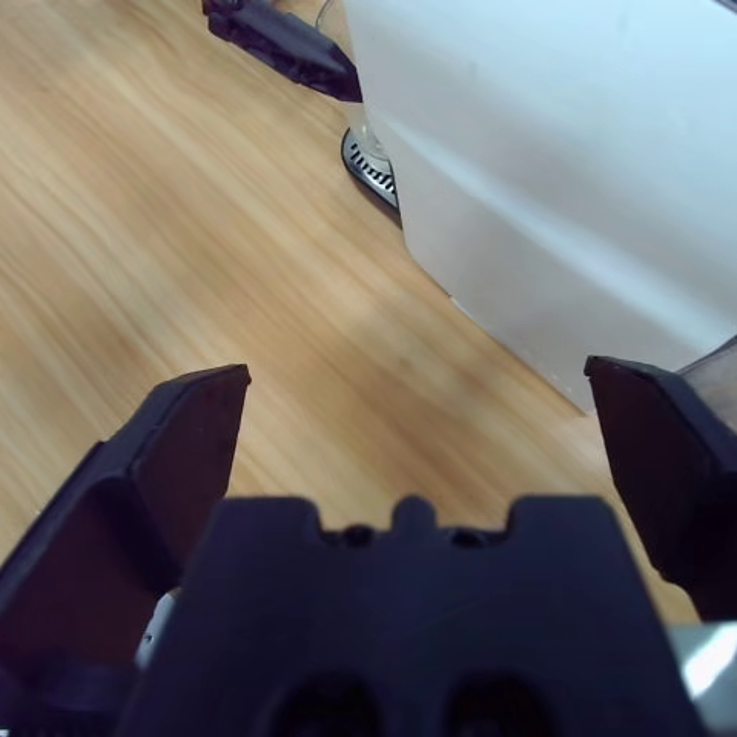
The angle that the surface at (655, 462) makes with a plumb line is 5 deg.
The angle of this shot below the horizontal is 73 deg.
